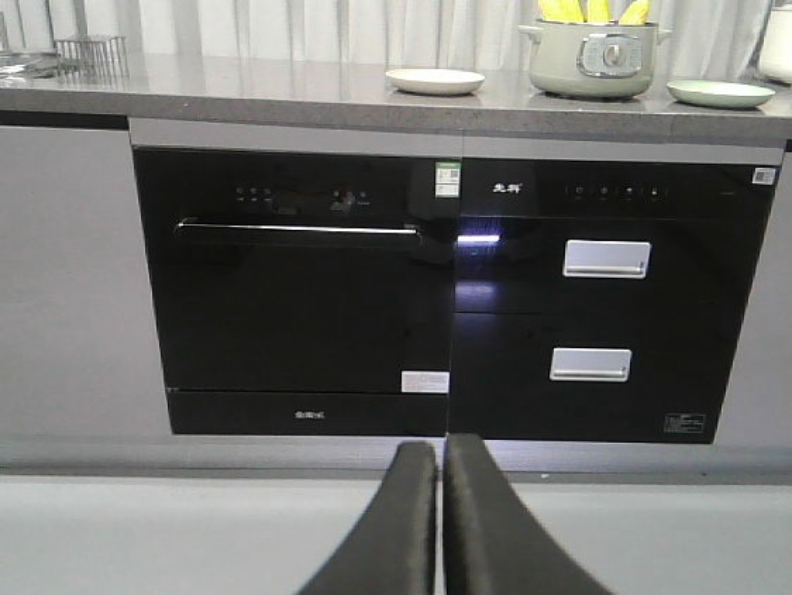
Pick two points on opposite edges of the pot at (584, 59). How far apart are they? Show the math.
Physical size ≈ 22.9 cm
Edge pixels: (531, 58), (655, 61)
Size in the image = √((655 − 531)² + (61 − 58)²) = 124 px
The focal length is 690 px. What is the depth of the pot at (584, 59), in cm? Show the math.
Distance = focal length × physical size ÷ size in the image = 690 × 22.9 ÷ 124 = 127.4 cm
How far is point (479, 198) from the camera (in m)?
1.28
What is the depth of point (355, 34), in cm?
174.1
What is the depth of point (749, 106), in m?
1.28
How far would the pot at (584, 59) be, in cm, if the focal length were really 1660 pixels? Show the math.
Distance = focal length × physical size ÷ size in the image = 1660 × 22.9 ÷ 124 = 306.6 cm
